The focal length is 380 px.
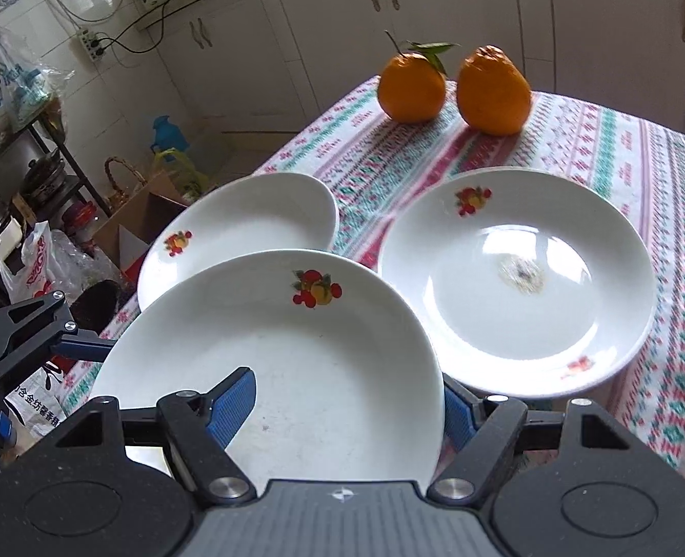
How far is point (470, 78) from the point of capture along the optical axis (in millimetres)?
319

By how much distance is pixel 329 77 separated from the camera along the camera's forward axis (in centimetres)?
118.6

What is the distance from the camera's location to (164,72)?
1.540m

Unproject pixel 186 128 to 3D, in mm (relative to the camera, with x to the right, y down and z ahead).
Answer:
(-794, -768, 1735)

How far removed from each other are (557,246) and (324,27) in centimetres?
112.1

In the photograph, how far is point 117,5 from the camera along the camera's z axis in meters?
1.191

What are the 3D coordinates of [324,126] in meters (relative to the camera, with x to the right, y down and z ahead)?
(-0.023, -0.189, 0.450)

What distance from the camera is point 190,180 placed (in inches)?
49.07

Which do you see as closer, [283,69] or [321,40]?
[321,40]

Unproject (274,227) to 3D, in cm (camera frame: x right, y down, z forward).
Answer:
(-6.2, -4.7, 34.6)

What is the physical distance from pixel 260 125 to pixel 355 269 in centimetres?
159.9

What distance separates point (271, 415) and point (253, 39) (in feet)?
4.706

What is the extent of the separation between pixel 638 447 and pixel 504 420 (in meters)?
0.034

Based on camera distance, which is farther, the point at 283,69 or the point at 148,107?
the point at 148,107

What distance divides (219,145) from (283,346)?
176.6cm

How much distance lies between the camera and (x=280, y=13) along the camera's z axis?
1.046 m

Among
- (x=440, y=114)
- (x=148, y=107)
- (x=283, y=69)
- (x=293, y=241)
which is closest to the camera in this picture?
(x=293, y=241)

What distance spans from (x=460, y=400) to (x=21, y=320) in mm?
248

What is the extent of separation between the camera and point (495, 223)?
10.80 inches

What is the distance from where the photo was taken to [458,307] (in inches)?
9.55

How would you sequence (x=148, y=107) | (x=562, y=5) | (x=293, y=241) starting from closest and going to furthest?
1. (x=293, y=241)
2. (x=562, y=5)
3. (x=148, y=107)

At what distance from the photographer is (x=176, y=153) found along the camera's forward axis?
1.208 m

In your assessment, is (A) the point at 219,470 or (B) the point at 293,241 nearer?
(A) the point at 219,470
